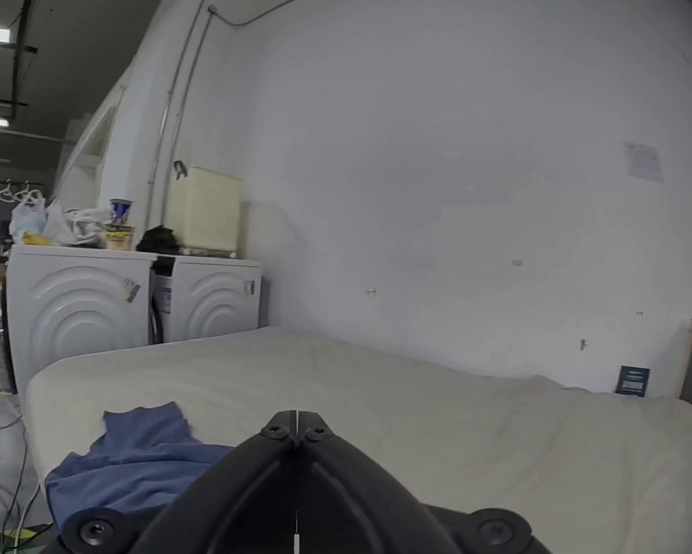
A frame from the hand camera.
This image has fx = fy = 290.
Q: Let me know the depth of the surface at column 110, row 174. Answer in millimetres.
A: 1714 millimetres, roughly.
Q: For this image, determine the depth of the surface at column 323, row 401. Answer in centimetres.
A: Depth: 66.2 centimetres.
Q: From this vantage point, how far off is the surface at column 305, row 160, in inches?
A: Estimated at 62.4 inches.
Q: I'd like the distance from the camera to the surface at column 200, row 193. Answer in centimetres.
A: 136.9 centimetres or so.
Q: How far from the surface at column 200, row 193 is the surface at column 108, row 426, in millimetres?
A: The distance is about 1303 millimetres.
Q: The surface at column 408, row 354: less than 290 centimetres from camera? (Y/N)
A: Y.
